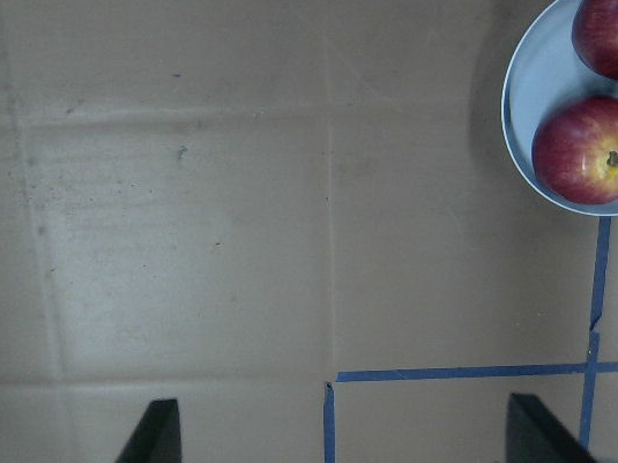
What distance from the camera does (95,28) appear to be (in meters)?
0.41

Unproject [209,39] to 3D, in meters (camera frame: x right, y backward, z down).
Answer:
(-0.078, -0.413, -0.150)

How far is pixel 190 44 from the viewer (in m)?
0.41

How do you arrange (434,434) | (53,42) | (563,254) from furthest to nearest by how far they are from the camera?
(434,434)
(563,254)
(53,42)

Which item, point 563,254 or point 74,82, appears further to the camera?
point 563,254

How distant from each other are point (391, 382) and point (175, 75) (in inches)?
12.70

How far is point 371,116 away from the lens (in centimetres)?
43.0

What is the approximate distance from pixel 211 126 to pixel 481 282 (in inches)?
10.35

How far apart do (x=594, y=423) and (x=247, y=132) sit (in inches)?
16.16

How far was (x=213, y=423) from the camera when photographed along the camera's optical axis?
49.2cm

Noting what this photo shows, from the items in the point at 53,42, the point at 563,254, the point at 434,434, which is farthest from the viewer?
the point at 434,434

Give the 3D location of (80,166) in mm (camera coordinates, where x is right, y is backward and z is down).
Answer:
(-187, -434, -53)

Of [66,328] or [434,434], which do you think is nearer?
[66,328]

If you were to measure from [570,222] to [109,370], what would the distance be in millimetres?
419

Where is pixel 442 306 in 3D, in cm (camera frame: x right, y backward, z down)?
(11.6, -47.0, 6.5)

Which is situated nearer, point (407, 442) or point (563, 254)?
point (563, 254)

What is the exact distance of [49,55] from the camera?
0.41m

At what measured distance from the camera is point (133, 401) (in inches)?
19.09

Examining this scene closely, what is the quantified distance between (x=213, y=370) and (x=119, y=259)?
0.13 metres

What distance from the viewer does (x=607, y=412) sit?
0.50 meters

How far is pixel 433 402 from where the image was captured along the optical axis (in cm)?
49.2

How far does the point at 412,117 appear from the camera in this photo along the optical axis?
431 millimetres

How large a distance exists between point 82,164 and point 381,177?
245 mm
